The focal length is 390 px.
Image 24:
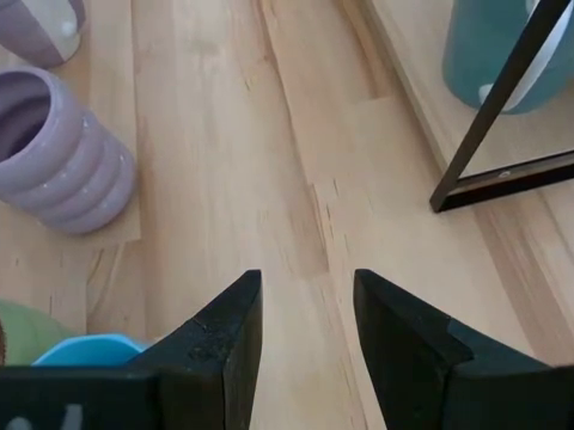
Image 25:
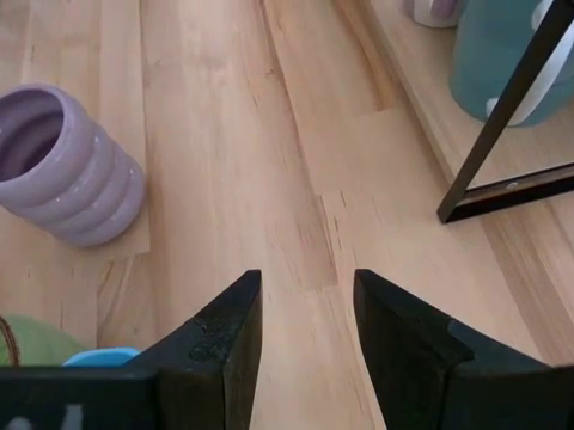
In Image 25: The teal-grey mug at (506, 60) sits 22.0 cm from the camera.
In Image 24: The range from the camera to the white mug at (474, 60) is 24.1 cm.
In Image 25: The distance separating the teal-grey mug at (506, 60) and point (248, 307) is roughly 21.9 cm.
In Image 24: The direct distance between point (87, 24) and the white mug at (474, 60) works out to 39.1 cm.
